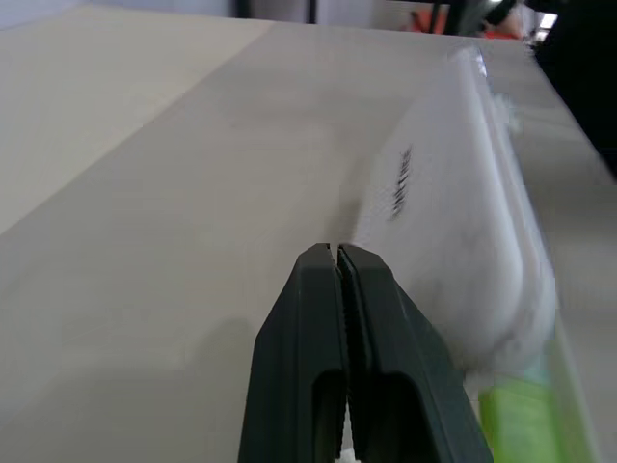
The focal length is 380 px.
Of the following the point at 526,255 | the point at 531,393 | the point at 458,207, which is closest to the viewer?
the point at 526,255

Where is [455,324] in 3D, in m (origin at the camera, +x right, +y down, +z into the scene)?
(0.033, 0.021, 0.086)

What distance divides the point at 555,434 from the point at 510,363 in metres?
0.097

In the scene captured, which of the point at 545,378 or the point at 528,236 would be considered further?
the point at 545,378

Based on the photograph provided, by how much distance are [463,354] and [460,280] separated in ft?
0.058

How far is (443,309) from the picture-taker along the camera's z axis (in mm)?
92

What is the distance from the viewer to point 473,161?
0.117m

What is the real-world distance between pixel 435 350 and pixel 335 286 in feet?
0.068

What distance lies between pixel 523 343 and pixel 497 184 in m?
0.044

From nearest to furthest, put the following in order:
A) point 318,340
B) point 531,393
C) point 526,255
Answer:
1. point 318,340
2. point 526,255
3. point 531,393

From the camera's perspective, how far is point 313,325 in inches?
2.51

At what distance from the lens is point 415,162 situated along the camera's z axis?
0.170 m

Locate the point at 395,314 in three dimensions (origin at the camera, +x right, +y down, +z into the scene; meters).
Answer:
(0.015, 0.015, 0.067)

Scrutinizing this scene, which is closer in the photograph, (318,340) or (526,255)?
(318,340)

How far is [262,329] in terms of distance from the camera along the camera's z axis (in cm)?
6.9

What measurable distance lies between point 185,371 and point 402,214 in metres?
0.108

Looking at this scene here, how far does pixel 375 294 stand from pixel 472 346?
0.028 metres

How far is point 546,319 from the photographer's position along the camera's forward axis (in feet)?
0.249

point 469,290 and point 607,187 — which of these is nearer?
point 469,290

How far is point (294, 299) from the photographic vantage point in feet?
0.229

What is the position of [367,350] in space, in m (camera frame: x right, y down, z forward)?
(0.010, 0.019, 0.062)

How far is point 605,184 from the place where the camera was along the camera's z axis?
0.286m

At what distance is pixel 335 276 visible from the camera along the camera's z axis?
0.246 ft
